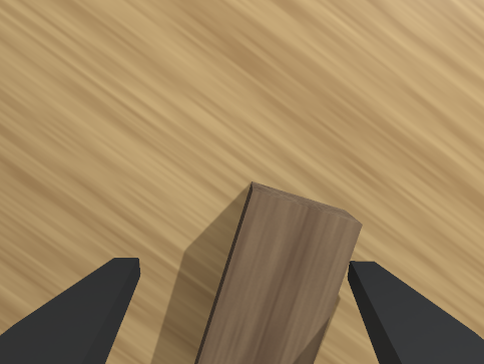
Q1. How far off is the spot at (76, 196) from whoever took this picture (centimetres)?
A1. Close to 12.2 cm.

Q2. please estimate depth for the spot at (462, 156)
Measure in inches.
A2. Depth: 4.6 in.

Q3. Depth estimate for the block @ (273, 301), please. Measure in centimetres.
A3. About 10.7 cm from the camera.

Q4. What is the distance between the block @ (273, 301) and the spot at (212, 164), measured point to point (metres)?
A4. I'd say 0.047 m.

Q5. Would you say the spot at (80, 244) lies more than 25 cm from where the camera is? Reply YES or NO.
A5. NO

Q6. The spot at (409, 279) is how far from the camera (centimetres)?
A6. 12.5 cm.

